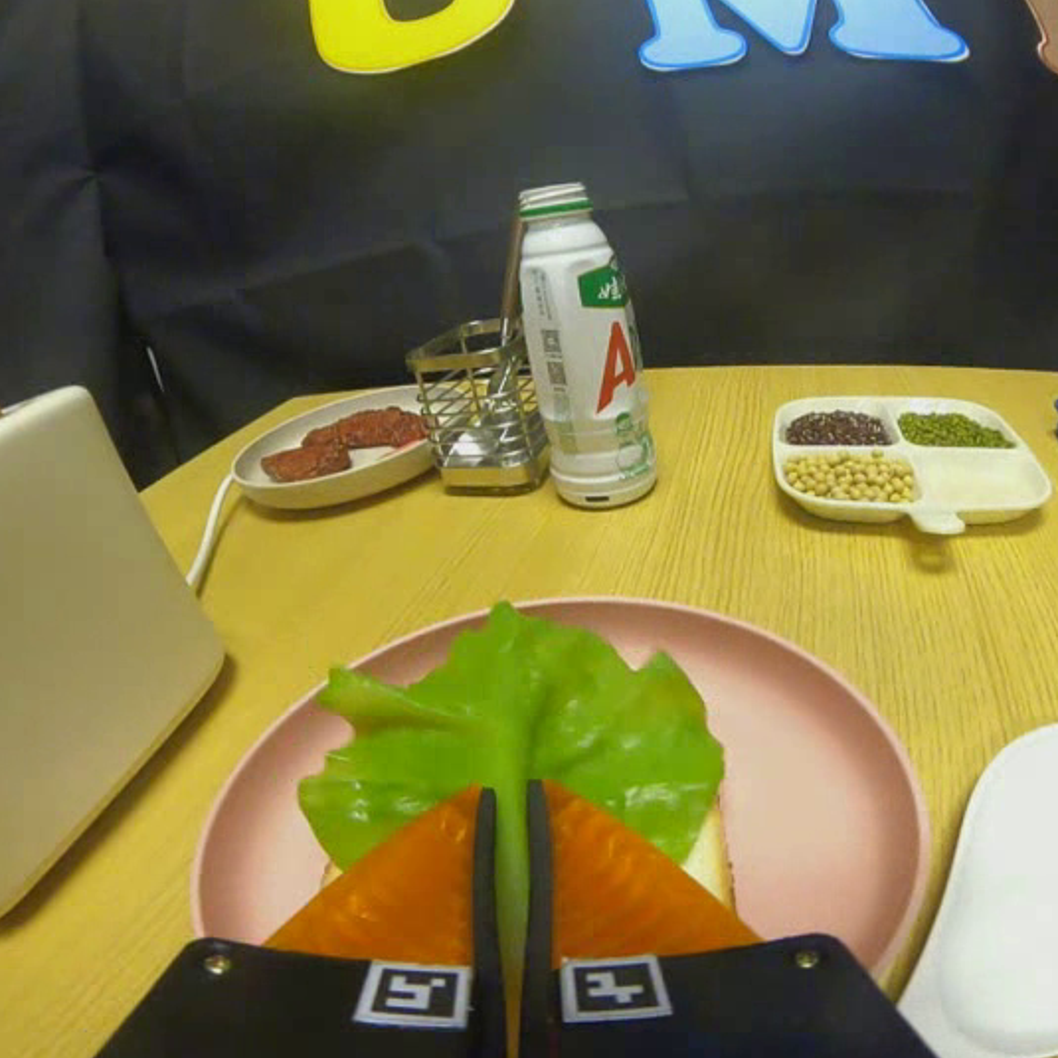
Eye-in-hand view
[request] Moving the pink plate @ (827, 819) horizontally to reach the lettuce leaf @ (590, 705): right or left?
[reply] left
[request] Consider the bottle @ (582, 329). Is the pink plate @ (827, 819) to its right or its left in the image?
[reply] right
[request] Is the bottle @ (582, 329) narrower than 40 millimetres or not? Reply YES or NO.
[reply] NO.
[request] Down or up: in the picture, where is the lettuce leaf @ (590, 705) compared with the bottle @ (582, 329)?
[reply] down
